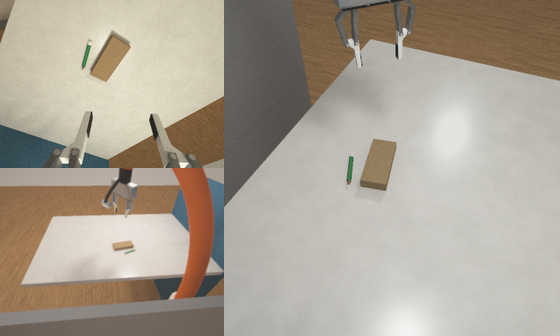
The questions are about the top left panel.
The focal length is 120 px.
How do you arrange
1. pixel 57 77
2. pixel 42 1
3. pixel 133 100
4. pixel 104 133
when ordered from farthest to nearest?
pixel 104 133, pixel 133 100, pixel 57 77, pixel 42 1

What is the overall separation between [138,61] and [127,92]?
128mm

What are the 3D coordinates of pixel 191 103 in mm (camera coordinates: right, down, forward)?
(331, 81, 491)

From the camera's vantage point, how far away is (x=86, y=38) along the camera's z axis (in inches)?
12.67

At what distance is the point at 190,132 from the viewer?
230.4 cm

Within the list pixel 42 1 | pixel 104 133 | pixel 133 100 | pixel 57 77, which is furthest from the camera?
pixel 104 133

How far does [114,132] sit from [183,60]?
443 mm

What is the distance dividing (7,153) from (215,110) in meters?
2.60

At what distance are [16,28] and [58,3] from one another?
131mm

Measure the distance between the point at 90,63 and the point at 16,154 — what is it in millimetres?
507

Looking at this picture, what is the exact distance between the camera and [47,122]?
1.723ft

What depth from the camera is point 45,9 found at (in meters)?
0.28

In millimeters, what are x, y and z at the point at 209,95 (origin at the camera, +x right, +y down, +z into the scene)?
(385, 46, 468)

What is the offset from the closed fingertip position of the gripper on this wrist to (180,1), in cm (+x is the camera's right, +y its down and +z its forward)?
(15.1, -23.4, 14.1)

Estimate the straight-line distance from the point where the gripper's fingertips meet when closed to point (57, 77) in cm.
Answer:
32.0

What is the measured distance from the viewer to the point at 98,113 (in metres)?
0.51

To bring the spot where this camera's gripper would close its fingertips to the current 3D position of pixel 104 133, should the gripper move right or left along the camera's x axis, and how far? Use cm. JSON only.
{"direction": "left", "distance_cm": 4.7}

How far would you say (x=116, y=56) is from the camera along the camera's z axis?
1.081 ft

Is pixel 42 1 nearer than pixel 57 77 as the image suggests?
Yes

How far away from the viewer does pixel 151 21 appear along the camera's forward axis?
0.30 m

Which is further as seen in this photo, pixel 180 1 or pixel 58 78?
pixel 58 78

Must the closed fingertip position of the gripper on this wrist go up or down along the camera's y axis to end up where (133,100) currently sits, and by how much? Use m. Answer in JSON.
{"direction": "down", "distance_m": 0.029}

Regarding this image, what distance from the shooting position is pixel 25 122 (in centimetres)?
52.1

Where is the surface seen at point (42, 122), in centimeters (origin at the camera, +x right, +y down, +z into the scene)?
(-30.6, 17.2, 52.6)

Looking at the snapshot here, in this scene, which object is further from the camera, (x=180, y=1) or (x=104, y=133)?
(x=104, y=133)

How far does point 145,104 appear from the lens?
1.589 feet

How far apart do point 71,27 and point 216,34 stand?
39.7 centimetres
